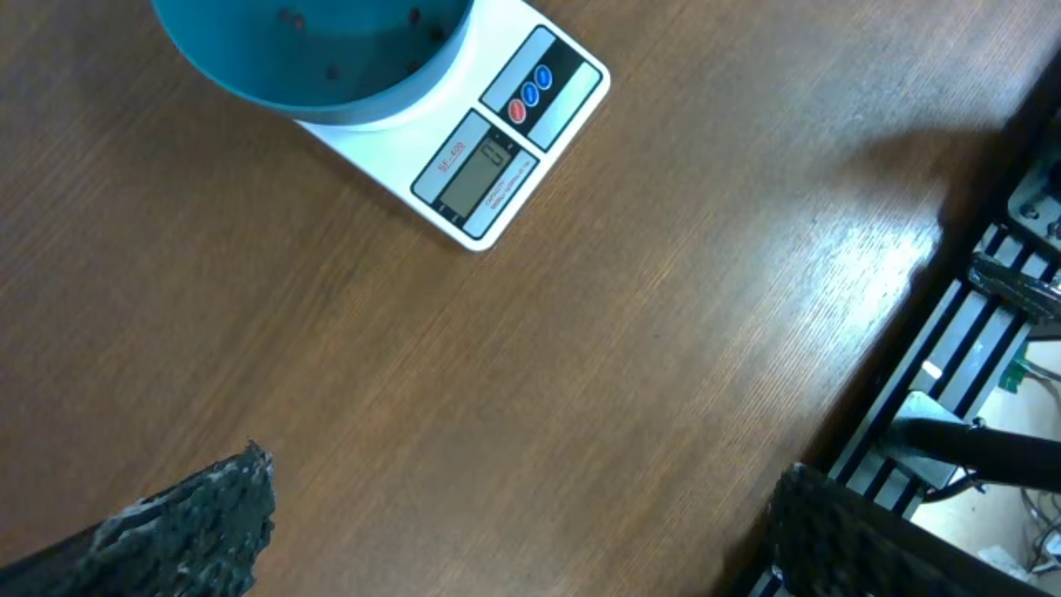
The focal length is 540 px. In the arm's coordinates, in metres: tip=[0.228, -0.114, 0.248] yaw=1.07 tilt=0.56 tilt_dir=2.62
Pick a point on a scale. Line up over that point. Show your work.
Scale: pixel (461, 155)
Where the gripper would land: (524, 393)
Gap right in the image ≈ -0.043 m
Gap up in the image ≈ 0.151 m
Image right, in the arm's axes = (cos(yaw), sin(yaw)) = (cos(1.07), sin(1.07)) = (0.480, 0.877)
Image up, in the arm's axes = (-sin(yaw), cos(yaw)) = (-0.877, 0.480)
Move = gap right · image right + gap up · image up = -0.043 · (0.480, 0.877) + 0.151 · (-0.877, 0.480) = (-0.153, 0.035) m
Goal = tip + move = (0.228, -0.114) + (-0.153, 0.035) = (0.075, -0.079) m
Length of the move = √((-0.153)² + 0.035²) = 0.157 m
Lined up already (within 0.02 m)? 0.157 ≥ 0.02, so no
